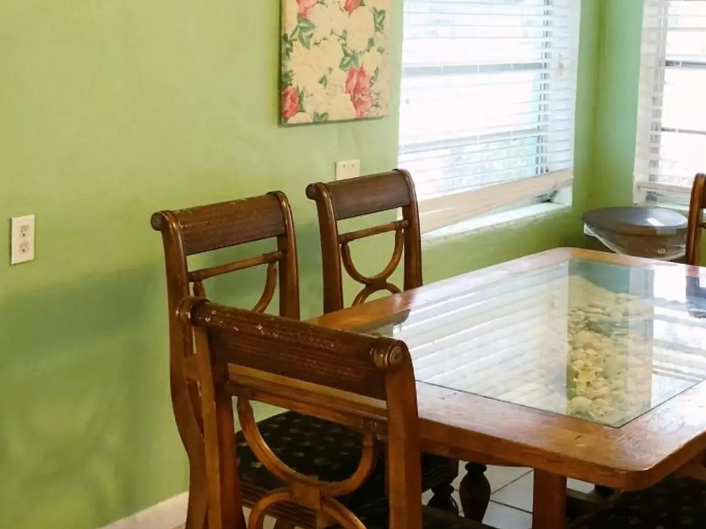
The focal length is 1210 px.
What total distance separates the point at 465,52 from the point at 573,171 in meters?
0.88

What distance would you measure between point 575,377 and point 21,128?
4.43ft

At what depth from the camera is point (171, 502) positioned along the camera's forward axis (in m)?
3.36

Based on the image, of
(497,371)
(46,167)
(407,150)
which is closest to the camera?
(497,371)

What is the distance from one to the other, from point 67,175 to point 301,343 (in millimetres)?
1246

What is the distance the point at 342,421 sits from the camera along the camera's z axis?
1.86m

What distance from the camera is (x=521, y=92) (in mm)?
4584

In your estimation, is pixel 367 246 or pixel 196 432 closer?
pixel 196 432

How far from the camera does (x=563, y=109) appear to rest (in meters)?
4.78

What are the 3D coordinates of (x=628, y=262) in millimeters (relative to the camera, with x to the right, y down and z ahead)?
(770, -6, 3349)

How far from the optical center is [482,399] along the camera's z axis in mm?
2170

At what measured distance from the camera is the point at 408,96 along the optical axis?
3994 millimetres

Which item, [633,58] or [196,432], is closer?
[196,432]

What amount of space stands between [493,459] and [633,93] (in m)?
3.16

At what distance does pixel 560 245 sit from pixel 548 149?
0.41 meters

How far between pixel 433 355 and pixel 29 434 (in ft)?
3.48

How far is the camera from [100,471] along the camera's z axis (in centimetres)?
313

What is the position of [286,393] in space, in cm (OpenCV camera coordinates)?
(-10, 20, 189)

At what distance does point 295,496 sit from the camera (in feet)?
6.45

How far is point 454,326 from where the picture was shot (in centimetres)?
264

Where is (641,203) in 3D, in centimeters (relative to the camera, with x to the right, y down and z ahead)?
(119, -25, 492)

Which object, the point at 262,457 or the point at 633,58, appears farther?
the point at 633,58

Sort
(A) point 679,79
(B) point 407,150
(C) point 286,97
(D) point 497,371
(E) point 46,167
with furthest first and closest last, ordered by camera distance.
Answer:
(A) point 679,79, (B) point 407,150, (C) point 286,97, (E) point 46,167, (D) point 497,371
